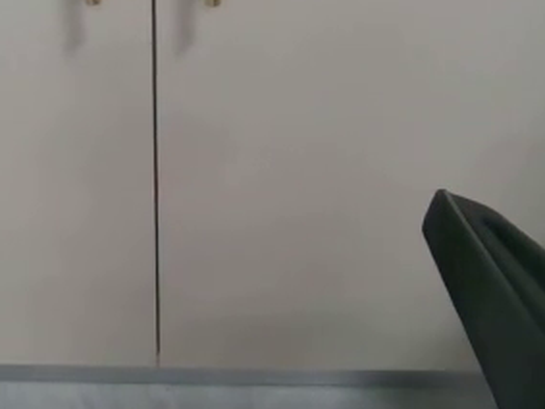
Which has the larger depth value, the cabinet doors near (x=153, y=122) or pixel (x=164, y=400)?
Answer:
It's pixel (x=164, y=400).
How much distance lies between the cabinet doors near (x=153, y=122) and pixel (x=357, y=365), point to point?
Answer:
Roughly 39.7 cm in a straight line.
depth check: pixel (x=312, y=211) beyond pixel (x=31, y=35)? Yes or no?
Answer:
Yes
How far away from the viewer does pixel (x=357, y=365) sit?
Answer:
The depth is 73.9 cm.
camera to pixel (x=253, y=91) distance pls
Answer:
It's about 49.4 cm away.
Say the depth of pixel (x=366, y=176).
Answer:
Somewhere near 56.5 cm.
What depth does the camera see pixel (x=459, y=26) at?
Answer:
48.6 cm from the camera.
